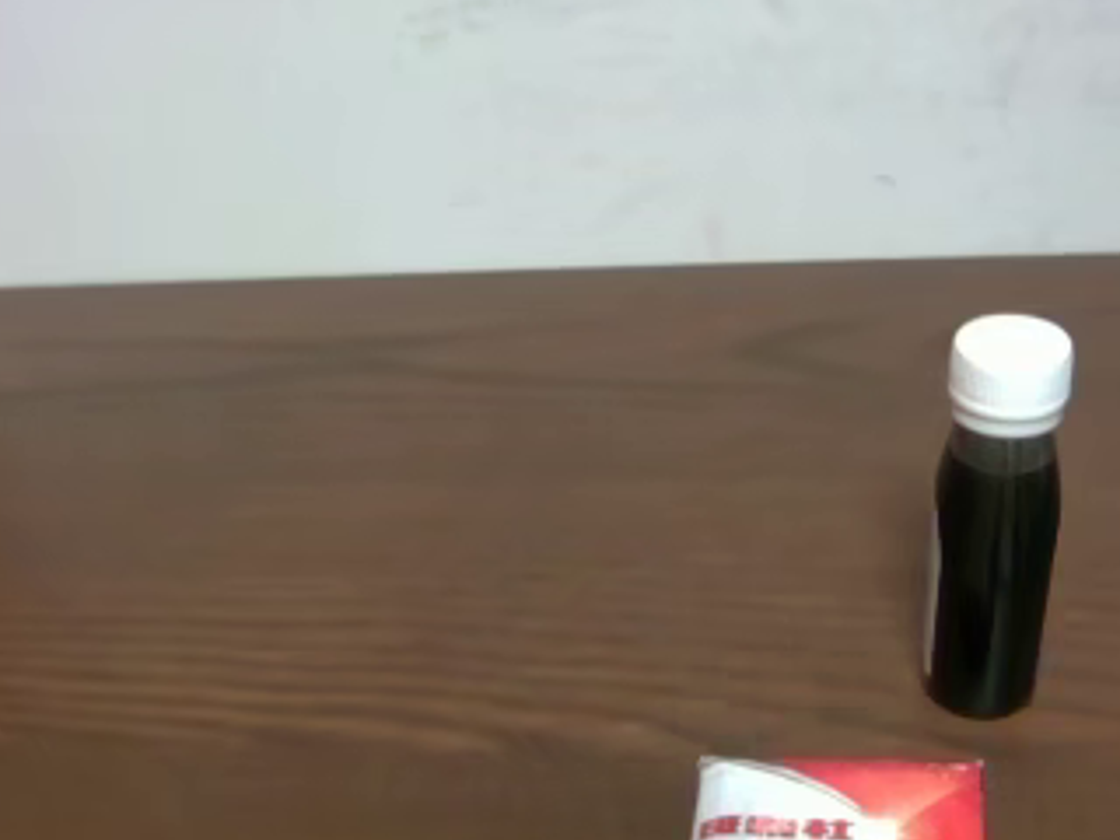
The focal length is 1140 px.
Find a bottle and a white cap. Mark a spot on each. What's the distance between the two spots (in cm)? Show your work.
Bottle: at (995, 530), depth: about 29.6 cm
White cap: at (1009, 351), depth: about 27.4 cm
Difference across the image: about 4.4 cm
Depth difference = 29.6 - 27.4 = 2.2 cm
Distance = sqrt(difference across the image^2 + depth difference^2) = sqrt(4.4^2 + 2.2^2) = 4.9 cm
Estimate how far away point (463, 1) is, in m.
0.53
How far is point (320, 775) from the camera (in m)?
0.33
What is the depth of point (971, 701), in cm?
32.7
